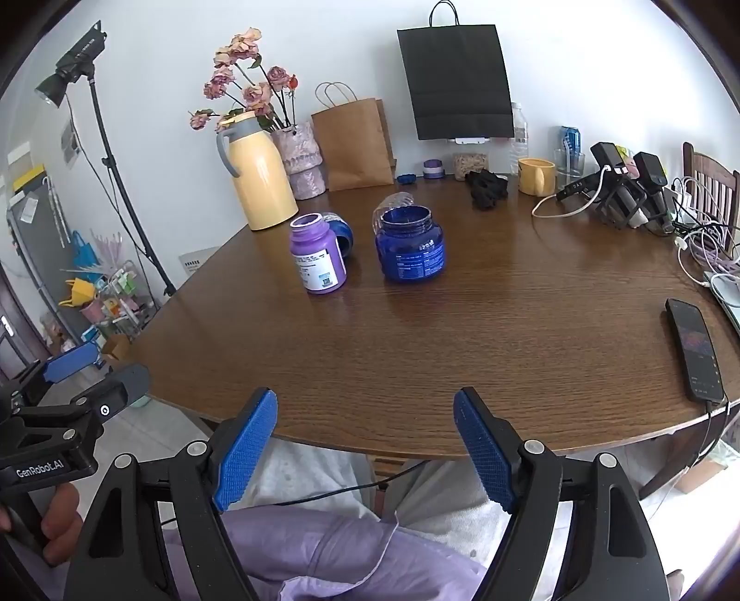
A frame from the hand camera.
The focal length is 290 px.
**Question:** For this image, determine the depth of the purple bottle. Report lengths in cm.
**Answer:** 34.8

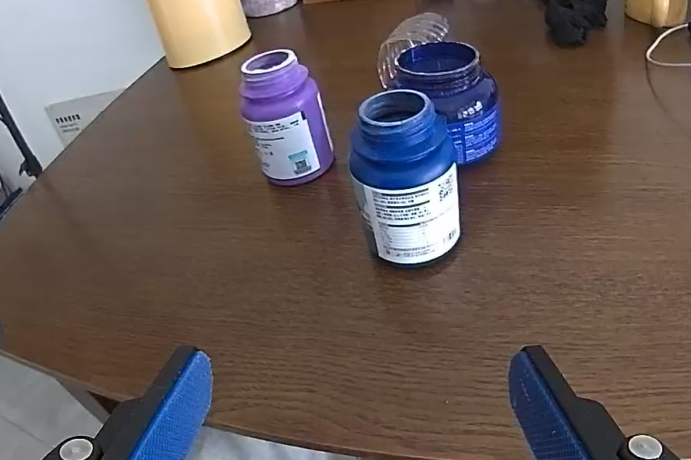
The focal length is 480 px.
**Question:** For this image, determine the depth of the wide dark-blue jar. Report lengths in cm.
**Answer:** 32.8

